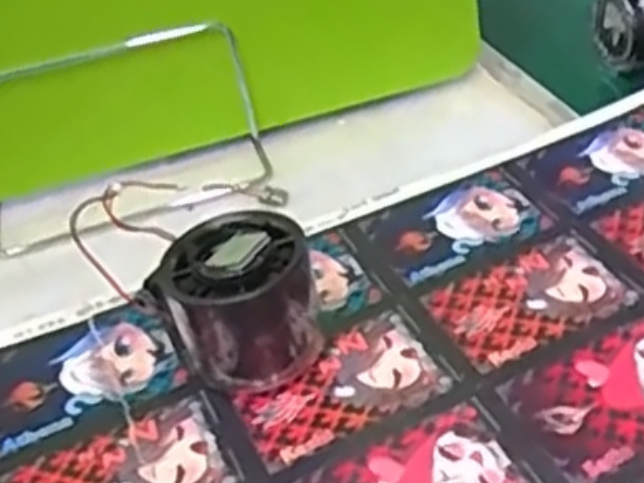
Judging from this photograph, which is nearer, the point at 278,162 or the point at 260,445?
the point at 260,445

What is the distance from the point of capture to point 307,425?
0.394 meters

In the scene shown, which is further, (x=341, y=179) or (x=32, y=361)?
(x=341, y=179)

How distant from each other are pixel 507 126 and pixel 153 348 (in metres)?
0.225

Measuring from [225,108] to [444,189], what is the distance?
0.134 meters

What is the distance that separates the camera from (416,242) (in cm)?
47.5

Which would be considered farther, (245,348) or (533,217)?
(533,217)

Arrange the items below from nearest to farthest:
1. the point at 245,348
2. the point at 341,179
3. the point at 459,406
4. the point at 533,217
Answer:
the point at 459,406 → the point at 245,348 → the point at 533,217 → the point at 341,179

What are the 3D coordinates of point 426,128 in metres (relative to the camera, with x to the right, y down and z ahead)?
(0.059, -0.064, 0.558)

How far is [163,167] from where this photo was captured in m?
0.570

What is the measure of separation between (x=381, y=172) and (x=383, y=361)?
0.137 metres

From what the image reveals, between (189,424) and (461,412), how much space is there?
108mm

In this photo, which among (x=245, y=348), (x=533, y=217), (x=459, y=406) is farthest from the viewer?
(x=533, y=217)

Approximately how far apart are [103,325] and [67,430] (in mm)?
59

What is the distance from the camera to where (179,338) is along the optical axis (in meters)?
0.445

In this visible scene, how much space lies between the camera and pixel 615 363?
38.9 cm

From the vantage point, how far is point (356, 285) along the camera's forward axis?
0.459 meters

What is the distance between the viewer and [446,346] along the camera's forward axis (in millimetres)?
413

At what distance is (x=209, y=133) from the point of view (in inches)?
22.22

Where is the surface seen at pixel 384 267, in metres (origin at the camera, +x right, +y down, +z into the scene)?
(0.029, 0.012, 0.465)

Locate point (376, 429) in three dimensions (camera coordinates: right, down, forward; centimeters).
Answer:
(2.1, 7.2, 38.5)

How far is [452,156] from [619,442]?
0.677 feet

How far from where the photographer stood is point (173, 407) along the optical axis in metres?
0.416
